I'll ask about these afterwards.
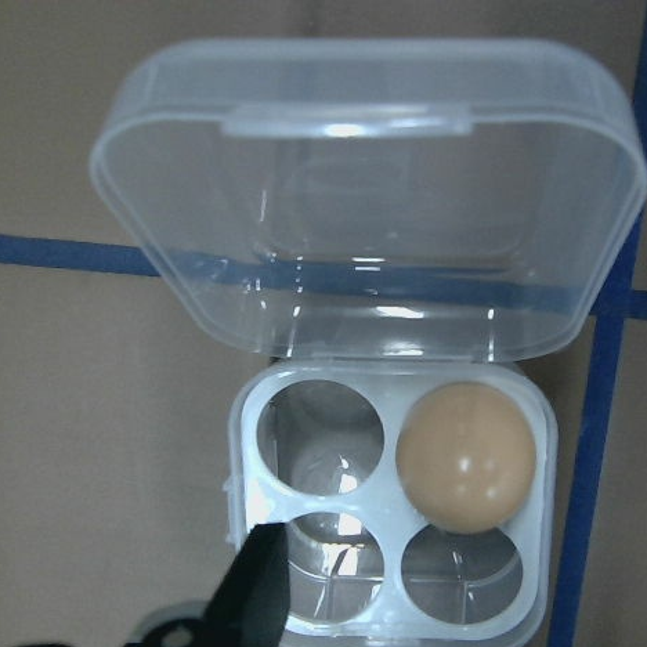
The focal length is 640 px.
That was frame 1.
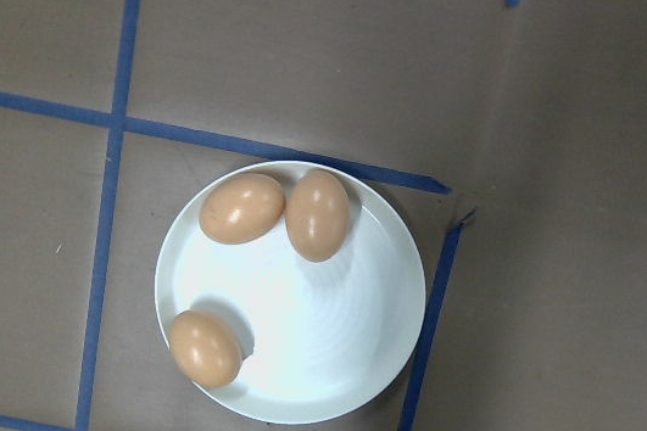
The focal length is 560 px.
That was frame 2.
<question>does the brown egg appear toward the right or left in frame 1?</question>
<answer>right</answer>
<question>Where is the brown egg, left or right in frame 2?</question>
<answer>left</answer>
